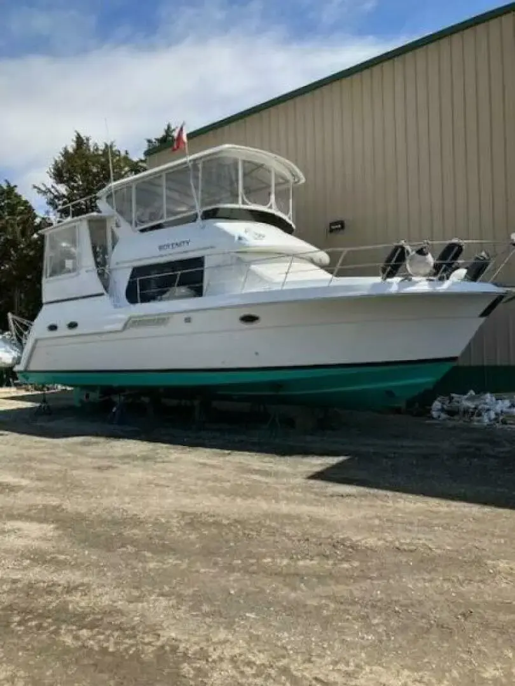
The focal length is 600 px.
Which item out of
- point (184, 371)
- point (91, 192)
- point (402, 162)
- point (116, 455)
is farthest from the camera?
point (91, 192)

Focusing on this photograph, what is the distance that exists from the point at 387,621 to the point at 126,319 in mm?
6523

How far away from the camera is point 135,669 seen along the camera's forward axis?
235cm

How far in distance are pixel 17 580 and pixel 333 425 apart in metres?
5.66

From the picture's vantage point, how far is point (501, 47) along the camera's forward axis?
9.12 metres

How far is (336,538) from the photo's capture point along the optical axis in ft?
12.4

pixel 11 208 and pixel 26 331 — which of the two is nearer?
pixel 26 331

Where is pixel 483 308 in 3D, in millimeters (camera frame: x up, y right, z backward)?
(406, 2651, -7082)

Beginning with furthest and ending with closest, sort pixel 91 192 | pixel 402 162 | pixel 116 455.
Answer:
pixel 91 192 → pixel 402 162 → pixel 116 455

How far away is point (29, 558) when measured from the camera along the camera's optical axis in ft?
11.7

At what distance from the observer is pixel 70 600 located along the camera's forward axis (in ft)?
9.73

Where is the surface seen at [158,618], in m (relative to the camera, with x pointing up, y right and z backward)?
(-1.26, -0.45, -2.75)

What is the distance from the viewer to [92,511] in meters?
4.49

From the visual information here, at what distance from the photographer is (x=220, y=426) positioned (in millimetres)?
8500

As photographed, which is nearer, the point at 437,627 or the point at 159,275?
the point at 437,627

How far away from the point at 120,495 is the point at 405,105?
8.24 m

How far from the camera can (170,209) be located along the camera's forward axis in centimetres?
903

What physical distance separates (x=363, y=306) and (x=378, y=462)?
186 centimetres

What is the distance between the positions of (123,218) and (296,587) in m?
7.55

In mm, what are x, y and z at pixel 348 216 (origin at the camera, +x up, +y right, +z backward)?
(2310, 1650, -10992)

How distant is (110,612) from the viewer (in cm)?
282

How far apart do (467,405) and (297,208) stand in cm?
518

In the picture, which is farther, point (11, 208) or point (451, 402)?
point (11, 208)
